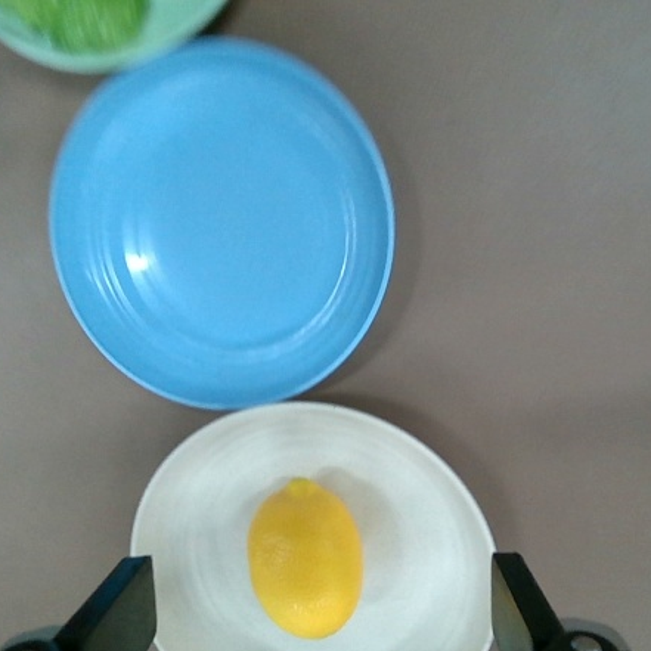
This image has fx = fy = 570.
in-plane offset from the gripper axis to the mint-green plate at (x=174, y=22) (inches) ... left by 3.4, up by 8.7
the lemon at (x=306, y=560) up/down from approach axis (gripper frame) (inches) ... down by 2.4
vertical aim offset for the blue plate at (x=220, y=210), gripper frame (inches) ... up by 4.9
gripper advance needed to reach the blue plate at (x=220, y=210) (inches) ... 7.2
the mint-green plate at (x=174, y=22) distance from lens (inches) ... 11.9
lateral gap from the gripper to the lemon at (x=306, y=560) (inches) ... left by 0.6
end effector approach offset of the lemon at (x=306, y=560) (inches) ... 5.0
